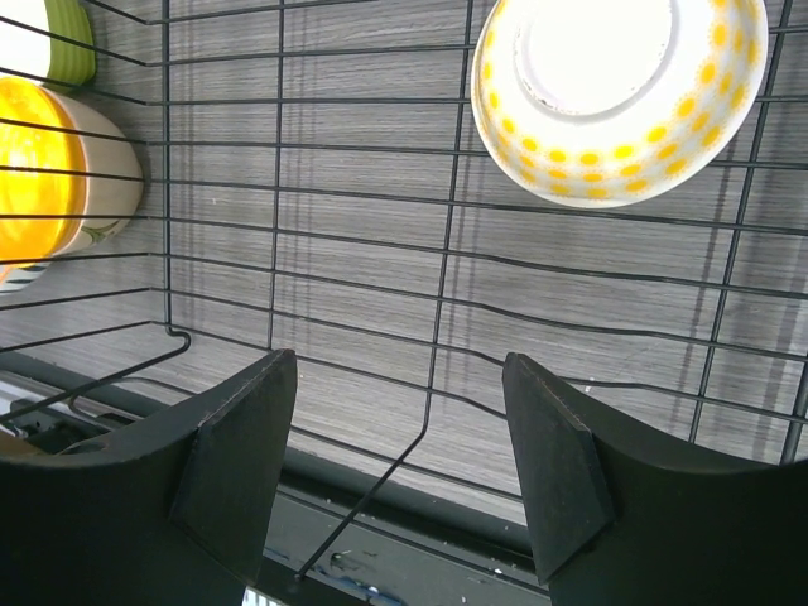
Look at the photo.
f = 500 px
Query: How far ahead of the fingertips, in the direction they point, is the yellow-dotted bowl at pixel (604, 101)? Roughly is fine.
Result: 9 centimetres
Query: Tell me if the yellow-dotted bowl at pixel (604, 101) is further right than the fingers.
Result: yes
